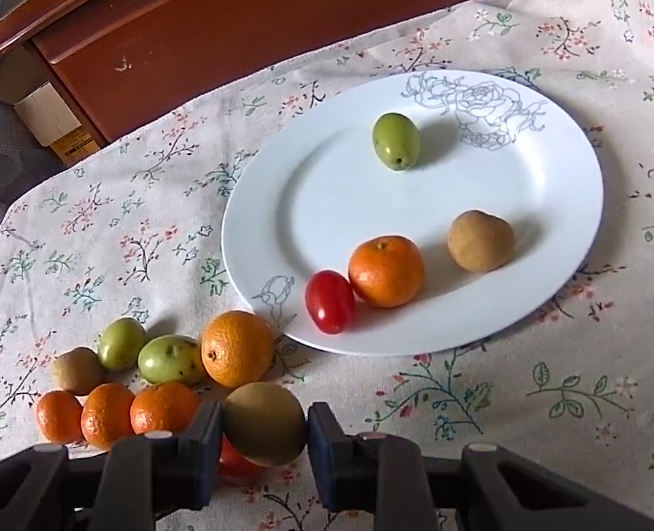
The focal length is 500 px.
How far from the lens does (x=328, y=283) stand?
0.211 m

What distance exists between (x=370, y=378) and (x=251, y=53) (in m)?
0.292

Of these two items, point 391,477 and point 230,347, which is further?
point 230,347

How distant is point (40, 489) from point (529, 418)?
6.57 inches

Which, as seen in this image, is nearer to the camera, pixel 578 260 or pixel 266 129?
pixel 578 260

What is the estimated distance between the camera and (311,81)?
0.358 meters

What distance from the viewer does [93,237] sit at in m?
0.357

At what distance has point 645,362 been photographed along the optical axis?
170 mm

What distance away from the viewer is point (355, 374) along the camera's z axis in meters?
0.210

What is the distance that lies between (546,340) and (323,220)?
134 millimetres

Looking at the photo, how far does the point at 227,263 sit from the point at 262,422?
139 mm

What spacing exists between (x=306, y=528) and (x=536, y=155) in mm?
210

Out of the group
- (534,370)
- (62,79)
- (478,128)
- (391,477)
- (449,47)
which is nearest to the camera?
(391,477)

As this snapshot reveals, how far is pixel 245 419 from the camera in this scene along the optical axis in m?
0.132

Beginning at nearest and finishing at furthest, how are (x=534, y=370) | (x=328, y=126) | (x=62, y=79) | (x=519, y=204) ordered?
(x=534, y=370) < (x=519, y=204) < (x=328, y=126) < (x=62, y=79)

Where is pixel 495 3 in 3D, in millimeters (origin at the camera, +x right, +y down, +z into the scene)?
(139, -207, 349)

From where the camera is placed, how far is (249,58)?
38.7 centimetres

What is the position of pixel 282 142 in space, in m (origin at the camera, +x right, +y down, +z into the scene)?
(-0.027, -0.078, 0.315)

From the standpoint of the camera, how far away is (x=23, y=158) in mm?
553

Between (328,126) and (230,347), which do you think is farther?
(328,126)

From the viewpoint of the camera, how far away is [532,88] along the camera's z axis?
0.937 feet

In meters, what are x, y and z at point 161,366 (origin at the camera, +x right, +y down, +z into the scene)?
(-0.076, 0.047, 0.223)

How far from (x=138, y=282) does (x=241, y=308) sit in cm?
8.6
